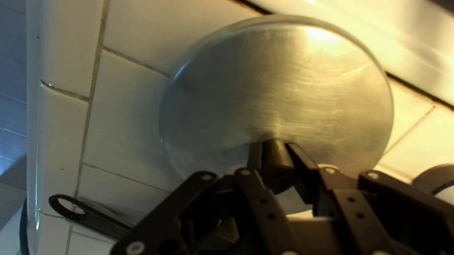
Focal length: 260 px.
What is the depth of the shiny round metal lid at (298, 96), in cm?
15.3
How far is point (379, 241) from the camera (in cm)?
7.5
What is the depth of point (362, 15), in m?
0.154
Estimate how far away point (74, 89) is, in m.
0.184
